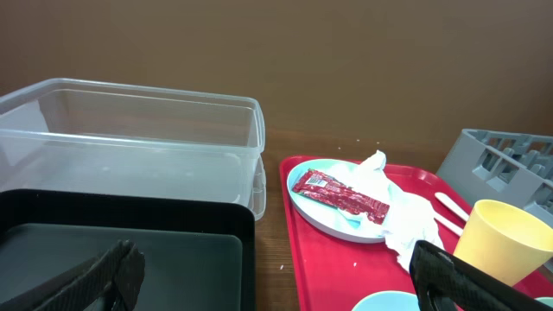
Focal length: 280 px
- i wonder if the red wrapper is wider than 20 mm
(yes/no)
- Yes
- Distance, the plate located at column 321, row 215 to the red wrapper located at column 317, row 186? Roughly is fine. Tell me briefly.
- Somewhere around 47 mm.
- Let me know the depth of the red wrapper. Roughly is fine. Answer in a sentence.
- It's about 412 mm away.
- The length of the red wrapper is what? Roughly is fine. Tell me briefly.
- close to 131 mm
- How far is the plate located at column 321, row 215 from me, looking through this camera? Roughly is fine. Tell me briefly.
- Approximately 384 mm.
